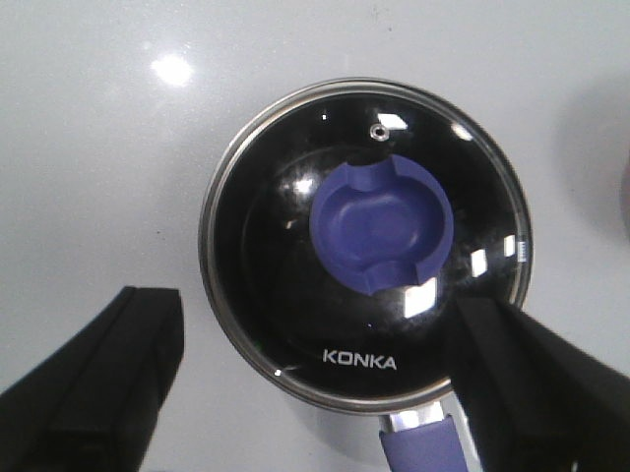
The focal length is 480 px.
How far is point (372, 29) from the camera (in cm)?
36.2
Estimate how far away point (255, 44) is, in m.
0.357
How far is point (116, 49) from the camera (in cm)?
35.3
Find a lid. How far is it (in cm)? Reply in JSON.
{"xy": [359, 181], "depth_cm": 20.7}
